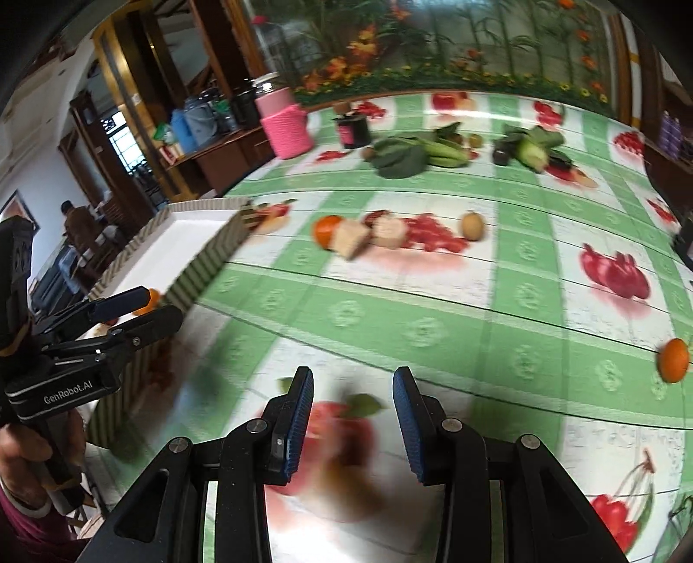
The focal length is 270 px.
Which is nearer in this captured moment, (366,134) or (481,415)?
(481,415)

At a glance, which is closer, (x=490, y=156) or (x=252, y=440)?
(x=252, y=440)

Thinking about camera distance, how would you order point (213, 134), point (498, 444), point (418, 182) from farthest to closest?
point (213, 134) → point (418, 182) → point (498, 444)

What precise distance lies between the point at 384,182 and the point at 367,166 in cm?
6.8

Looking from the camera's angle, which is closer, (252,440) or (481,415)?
(252,440)

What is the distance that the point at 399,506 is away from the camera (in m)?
0.105

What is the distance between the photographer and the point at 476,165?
29.2cm

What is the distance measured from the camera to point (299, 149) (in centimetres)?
45.5

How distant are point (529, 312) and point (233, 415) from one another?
21.3cm

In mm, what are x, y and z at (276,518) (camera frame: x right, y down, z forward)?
(-40, 118, 111)

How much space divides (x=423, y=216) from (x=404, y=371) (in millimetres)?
179

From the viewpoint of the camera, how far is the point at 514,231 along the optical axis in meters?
0.201

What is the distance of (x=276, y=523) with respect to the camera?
0.109m

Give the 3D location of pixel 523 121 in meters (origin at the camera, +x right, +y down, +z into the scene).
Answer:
(0.329, -0.351, 0.329)

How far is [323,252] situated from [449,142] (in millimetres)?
235

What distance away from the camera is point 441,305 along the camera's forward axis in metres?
0.176

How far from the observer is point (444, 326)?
0.165 m

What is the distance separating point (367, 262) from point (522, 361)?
0.142 m

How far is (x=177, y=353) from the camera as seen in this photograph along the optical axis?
0.684ft

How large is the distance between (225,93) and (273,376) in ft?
5.651

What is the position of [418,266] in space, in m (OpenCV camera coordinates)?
(0.054, -0.033, 0.203)

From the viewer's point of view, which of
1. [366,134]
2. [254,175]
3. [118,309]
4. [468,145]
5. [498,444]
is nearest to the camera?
[498,444]

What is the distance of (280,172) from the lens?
428 millimetres
